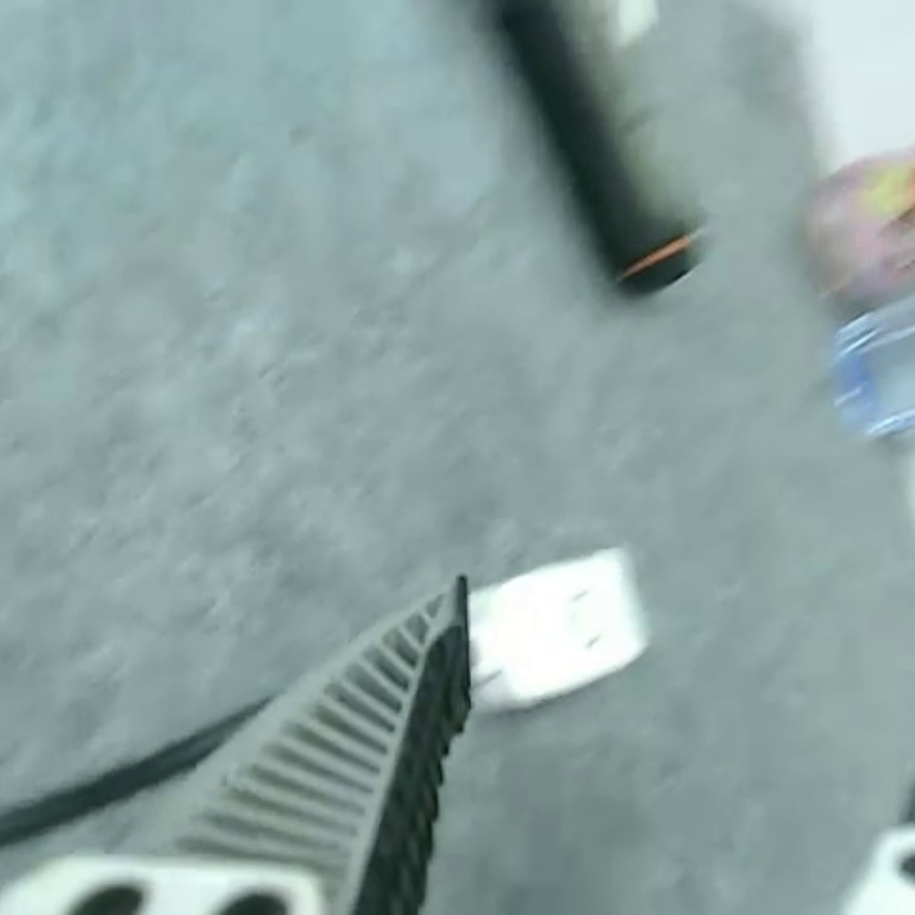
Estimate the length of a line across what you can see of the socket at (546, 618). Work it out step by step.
Physical span ~ 3.1 cm
Edge pixels: (533, 571), (569, 693)
Span in the image = sqrt((569 - 533)**2 + (693 - 571)**2) = 127 px
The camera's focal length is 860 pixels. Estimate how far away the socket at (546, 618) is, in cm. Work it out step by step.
Distance = focal length * physical span / span in the image = 860 * 3.1 / 127 = 21.0 cm
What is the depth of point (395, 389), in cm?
22.2
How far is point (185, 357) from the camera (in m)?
0.18
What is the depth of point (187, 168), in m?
0.20
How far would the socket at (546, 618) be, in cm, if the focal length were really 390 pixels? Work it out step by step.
Distance = focal length * physical span / span in the image = 390 * 3.1 / 127 = 9.5 cm
